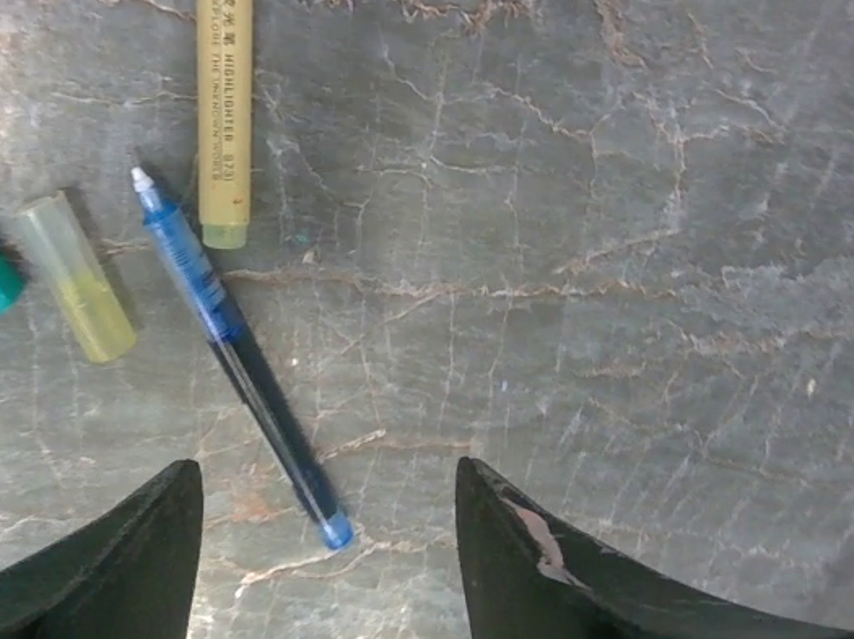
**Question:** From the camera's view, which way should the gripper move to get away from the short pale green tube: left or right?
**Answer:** right

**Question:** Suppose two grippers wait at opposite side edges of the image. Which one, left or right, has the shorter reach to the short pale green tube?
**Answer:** left

